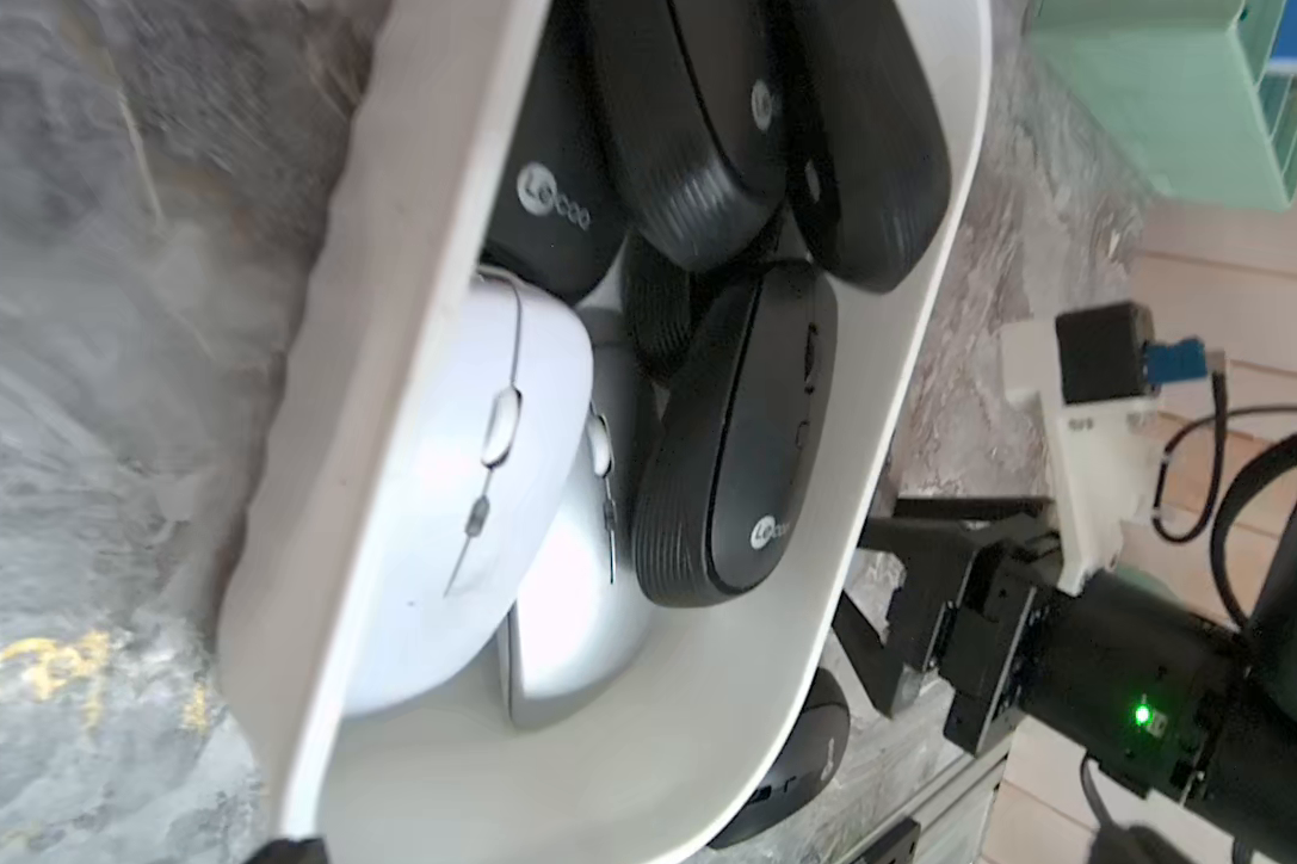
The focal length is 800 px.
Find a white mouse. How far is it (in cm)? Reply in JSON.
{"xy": [501, 426], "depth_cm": 15.7}
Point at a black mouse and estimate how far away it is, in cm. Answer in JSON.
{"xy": [803, 769], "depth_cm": 34.8}
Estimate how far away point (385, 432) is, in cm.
12.1
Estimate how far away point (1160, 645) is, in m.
0.256
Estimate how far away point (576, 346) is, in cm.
17.2
